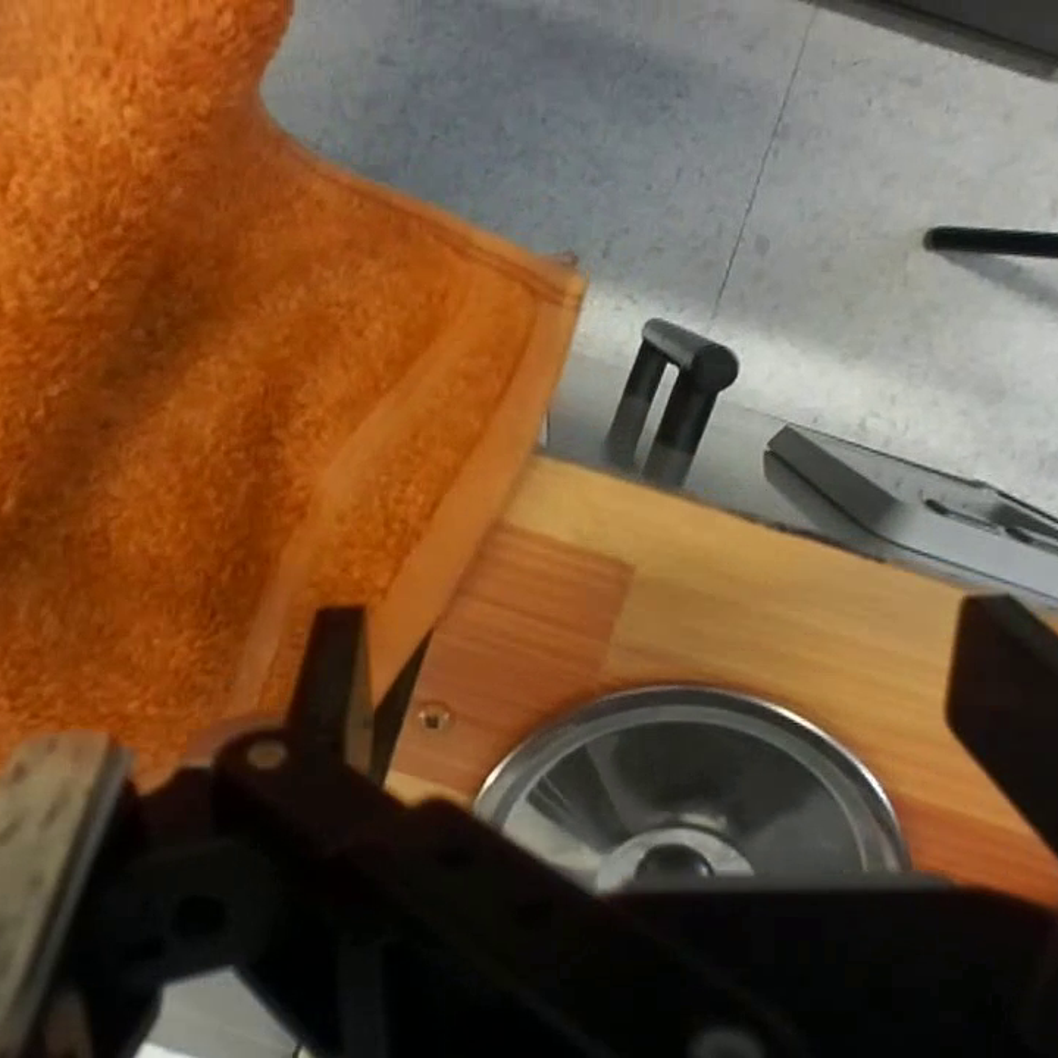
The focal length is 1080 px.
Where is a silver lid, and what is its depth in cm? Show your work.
Pixel: (720, 782)
Opposite edges: (474, 796), (870, 774)
Size in pixels = √((870 − 474)² + (796 − 774)²) = 397 px
Real size ≈ 8.5 cm
Distance from the camera = focal length × real size ÷ size in pixels = 1080 × 8.5 ÷ 397 = 23.1 cm
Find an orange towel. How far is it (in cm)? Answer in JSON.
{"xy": [37, 443], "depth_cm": 20.8}
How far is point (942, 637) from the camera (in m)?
0.224
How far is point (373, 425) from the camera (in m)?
0.225
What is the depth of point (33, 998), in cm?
8.0
